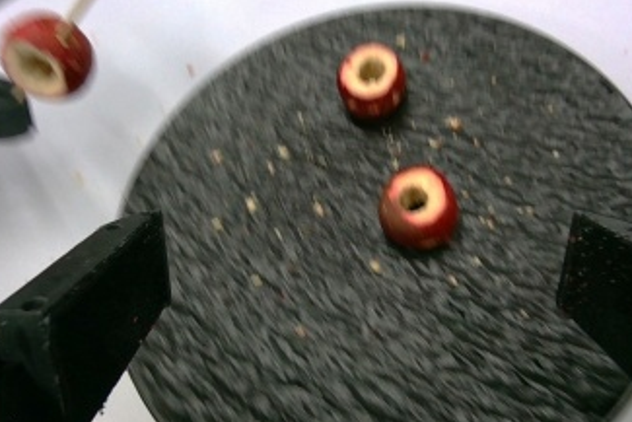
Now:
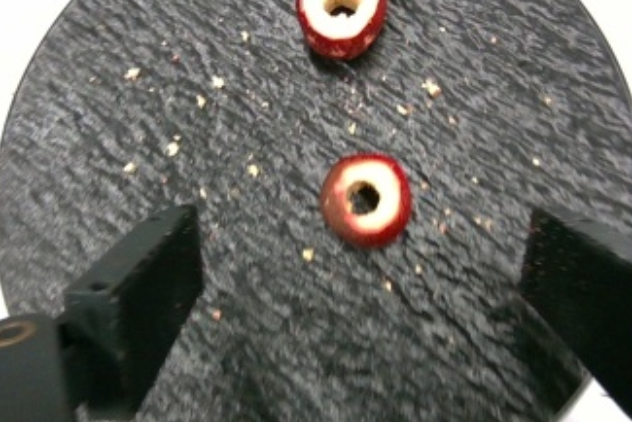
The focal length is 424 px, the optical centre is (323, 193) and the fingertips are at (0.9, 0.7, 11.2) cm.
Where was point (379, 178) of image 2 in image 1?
[424, 179]
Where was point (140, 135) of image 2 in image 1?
[226, 203]
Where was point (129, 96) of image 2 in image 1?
[214, 178]
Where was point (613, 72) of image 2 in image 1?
[597, 78]
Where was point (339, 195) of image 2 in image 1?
[393, 200]
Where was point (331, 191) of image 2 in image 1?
[386, 198]
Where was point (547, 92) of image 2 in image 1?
[548, 105]
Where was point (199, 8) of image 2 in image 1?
[264, 106]
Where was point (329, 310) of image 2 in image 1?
[401, 313]
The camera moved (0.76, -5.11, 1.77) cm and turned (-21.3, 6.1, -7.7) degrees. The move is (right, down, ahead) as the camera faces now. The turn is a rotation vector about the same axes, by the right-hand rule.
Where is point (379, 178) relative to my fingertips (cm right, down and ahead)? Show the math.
Same point in image 1: (424, 179)
Lens distortion: small
Corrected for the turn = (424, 179) rotated by (21.3, -6.1, 7.7) degrees = (395, 26)
Disparity in y = 26 - 178 = -152 px
Pixels from centre = 26 - 193 = -167 px
Depth = (focal length · move down - pixels from centre · move ahead) / disparity = (424 · (-5.11) - (-167) · 1.77) / (-152) = (-2166.64 - (-295.59)) / (-152) = -1871.05 / (-152) = 12.3 cm
Right of the camera = (x - centre x) · depth / focal length = (379 - 323) · 12.3 / 424 = 1.6 cm
Down from the camera = (y - centre y) · depth / focal length = (178 - 193) · 12.3 / 424 = -0.4 cm
From the fingertips = (right, down, depth) - fingertips = (1.6, -0.4, 12.3) - (0.9, 0.7, 11.2) = (0.7, -1.1, 1.1) cm
Is that point where the fingertips would close? maybe
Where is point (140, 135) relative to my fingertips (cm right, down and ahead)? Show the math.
Same point in image 1: (226, 203)
Lens distortion: small
Corrected for the turn = (226, 203) rotated by (21.3, -6.1, 7.7) degrees = (179, 19)
Disparity in y = 19 - 135 = -116 px
Pixels from centre = 19 - 193 = -174 px
Depth = (focal length · move down - pixels from centre · move ahead) / disparity = (424 · (-5.11) - (-174) · 1.77) / (-116) = (-2166.64 - (-307.98)) / (-116) = -1858.66 / (-116) = 16.0 cm
Right of the camera = (x - centre x) · depth / focal length = (140 - 323) · 16.0 / 424 = -6.9 cm
Down from the camera = (y - centre y) · depth / focal length = (135 - 193) · 16.0 / 424 = -2.2 cm
From the fingertips = (right, down, depth) - fingertips = (-6.9, -2.2, 16.0) - (0.9, 0.7, 11.2) = (-7.8, -2.9, 4.8) cm
Is that point where the fingertips would close? no
